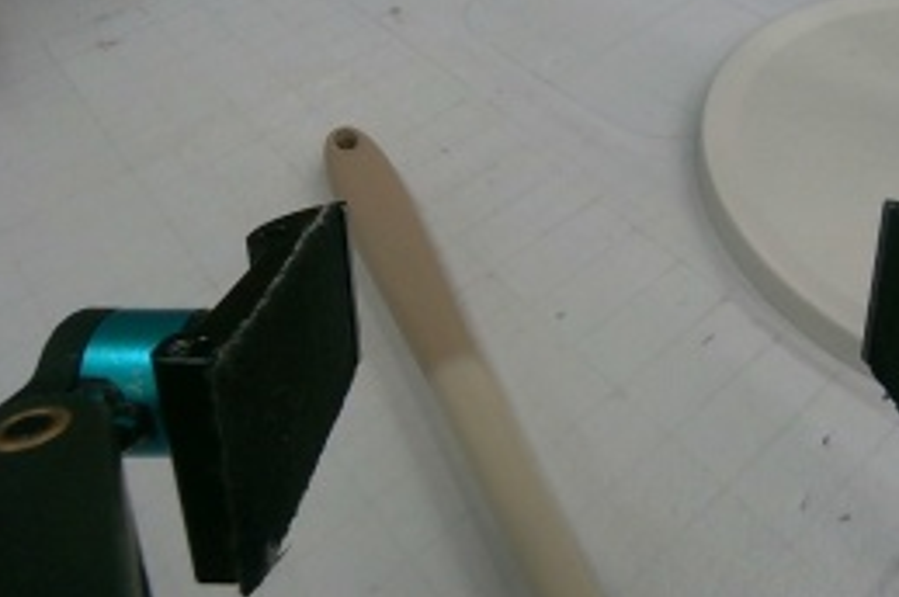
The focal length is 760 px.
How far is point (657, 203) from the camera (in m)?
0.262
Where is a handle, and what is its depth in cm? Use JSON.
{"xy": [442, 328], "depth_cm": 22.1}
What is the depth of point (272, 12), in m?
0.362
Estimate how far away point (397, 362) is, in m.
0.222
